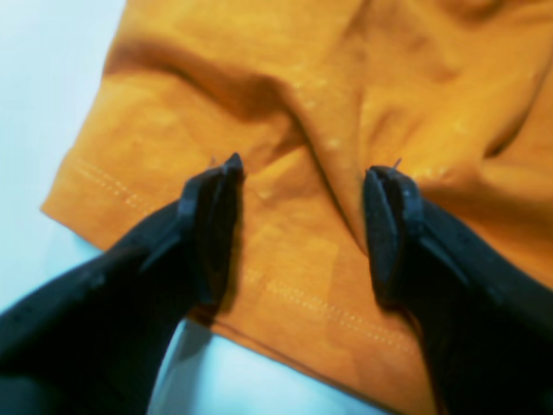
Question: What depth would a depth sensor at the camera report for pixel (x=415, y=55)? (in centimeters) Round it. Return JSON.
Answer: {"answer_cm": 12}

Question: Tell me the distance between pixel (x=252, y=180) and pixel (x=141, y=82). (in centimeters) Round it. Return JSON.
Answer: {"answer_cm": 6}

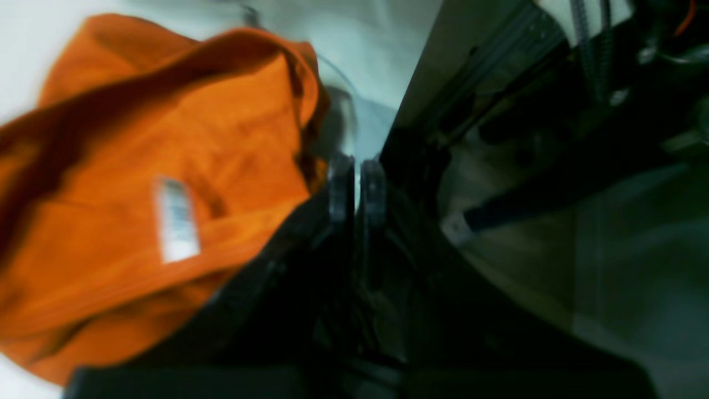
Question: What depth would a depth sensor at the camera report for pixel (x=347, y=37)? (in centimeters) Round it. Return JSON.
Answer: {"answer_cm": 30}

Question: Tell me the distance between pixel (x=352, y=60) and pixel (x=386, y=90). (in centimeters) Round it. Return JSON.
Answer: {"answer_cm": 4}

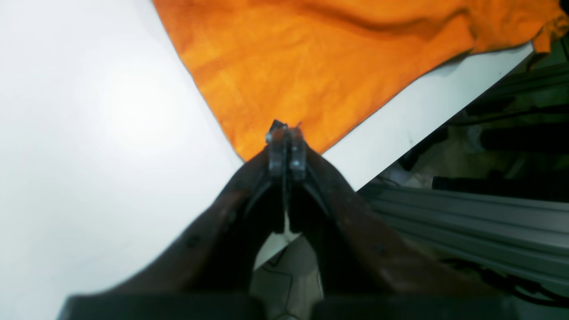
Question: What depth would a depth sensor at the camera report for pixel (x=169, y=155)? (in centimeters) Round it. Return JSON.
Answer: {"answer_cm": 16}

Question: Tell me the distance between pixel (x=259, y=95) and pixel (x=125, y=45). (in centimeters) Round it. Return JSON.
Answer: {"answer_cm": 9}

